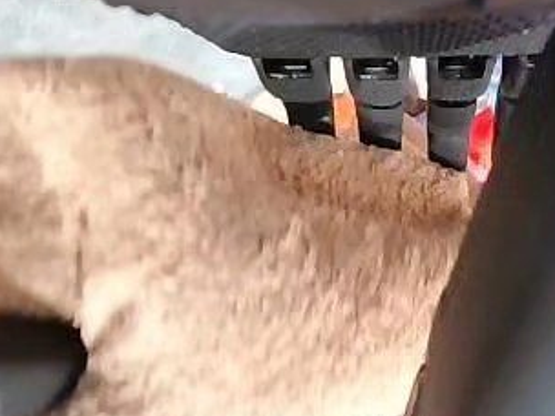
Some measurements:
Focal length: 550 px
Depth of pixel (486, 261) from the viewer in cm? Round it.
~7 cm.

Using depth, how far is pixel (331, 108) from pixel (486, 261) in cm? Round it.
~8 cm.

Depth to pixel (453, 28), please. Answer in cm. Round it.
~9 cm.

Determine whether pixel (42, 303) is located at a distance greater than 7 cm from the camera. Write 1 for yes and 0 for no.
1

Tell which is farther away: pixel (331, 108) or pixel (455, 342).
Pixel (331, 108).

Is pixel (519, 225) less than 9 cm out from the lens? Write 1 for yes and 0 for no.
1

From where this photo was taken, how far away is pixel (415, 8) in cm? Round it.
~7 cm.

